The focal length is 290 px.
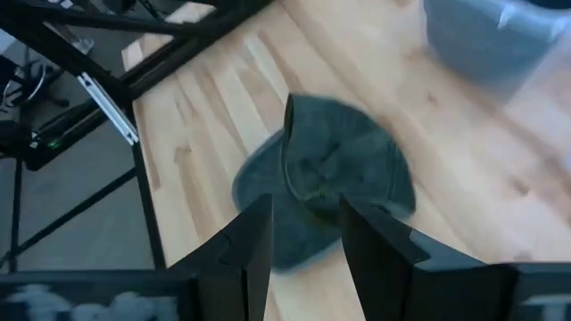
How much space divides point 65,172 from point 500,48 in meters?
2.397

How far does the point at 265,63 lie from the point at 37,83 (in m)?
2.674

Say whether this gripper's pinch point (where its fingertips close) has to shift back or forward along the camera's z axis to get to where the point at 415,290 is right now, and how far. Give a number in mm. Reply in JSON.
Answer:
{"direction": "back", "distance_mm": 50}

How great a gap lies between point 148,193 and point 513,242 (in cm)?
51.6

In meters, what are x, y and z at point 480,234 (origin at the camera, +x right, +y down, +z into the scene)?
(0.209, 0.079, 0.307)

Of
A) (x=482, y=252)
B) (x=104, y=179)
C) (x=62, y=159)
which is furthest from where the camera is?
(x=62, y=159)

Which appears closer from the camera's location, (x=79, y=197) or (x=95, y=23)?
(x=95, y=23)

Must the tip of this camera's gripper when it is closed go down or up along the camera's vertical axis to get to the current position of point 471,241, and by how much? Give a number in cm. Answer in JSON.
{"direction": "down", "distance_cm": 6.8}

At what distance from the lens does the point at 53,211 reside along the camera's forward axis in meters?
1.844

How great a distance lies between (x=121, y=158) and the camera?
180.1 centimetres

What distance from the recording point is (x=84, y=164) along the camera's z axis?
1921mm

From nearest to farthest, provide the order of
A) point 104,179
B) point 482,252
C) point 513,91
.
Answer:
point 482,252 < point 513,91 < point 104,179

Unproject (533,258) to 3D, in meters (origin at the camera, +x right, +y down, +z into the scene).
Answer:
(0.246, 0.096, 0.284)

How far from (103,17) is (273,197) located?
0.422m

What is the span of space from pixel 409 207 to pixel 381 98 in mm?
169

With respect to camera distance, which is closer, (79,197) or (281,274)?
(281,274)

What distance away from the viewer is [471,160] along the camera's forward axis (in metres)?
0.338

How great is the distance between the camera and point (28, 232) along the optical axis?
6.093 ft

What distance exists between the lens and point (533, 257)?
0.284m

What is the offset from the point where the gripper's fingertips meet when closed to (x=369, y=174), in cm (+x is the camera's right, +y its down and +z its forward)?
(9.5, -0.2, 25.1)

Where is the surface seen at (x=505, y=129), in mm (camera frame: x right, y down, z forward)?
(260, -36, 339)

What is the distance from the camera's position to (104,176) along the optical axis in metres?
1.790

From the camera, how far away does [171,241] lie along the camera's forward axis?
44.8 centimetres

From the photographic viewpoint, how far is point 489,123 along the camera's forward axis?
0.348m

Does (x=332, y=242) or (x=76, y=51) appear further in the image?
(x=76, y=51)

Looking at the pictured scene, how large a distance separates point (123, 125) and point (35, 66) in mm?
2680

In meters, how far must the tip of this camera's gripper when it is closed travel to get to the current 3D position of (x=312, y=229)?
0.251
